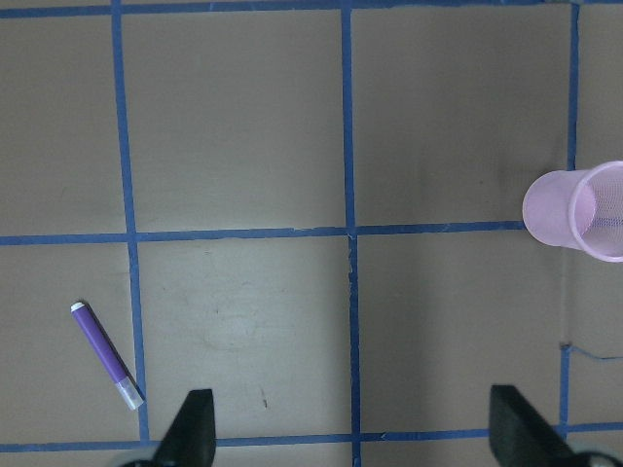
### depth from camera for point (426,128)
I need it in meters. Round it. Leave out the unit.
0.49

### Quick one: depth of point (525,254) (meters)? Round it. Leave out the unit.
0.50

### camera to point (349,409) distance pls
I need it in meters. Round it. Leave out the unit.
0.52

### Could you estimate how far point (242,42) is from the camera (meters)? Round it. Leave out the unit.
0.48

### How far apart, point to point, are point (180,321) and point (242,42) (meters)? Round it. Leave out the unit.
0.31

